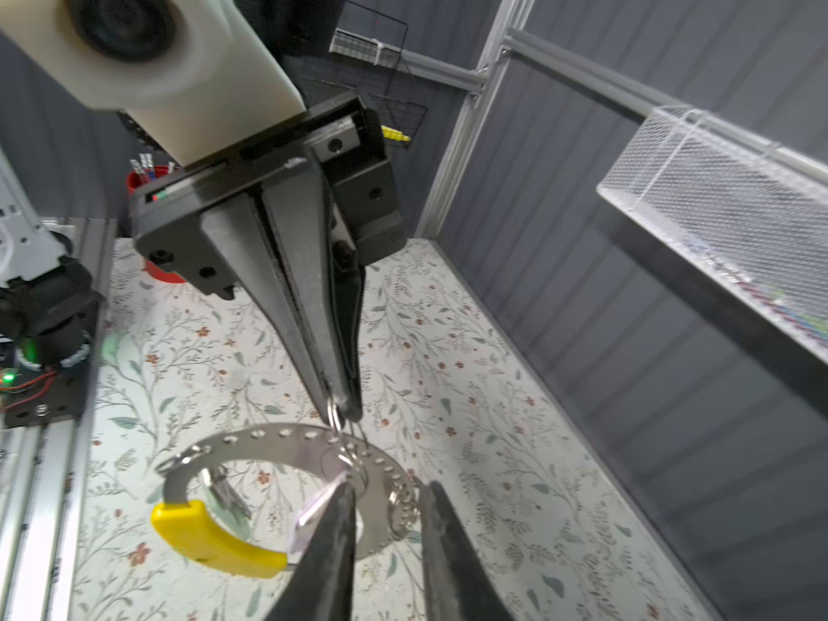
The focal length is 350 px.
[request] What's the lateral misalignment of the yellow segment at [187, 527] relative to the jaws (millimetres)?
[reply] Looks like 63 millimetres to the left.
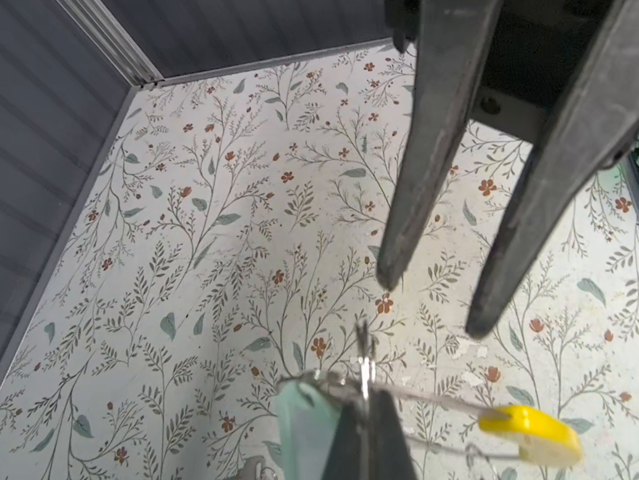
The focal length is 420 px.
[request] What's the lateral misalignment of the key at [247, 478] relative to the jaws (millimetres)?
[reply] Looks like 101 millimetres to the left.
